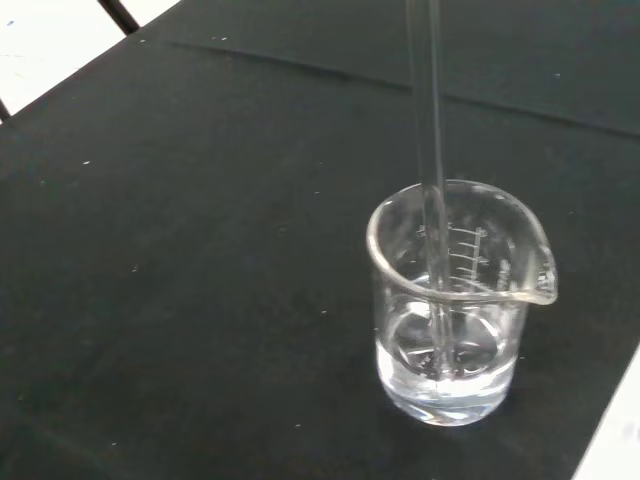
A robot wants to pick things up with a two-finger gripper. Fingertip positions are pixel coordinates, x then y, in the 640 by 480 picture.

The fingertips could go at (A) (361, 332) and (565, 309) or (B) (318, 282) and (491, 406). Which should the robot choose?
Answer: A

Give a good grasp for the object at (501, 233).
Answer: [[350, 296], [559, 323]]

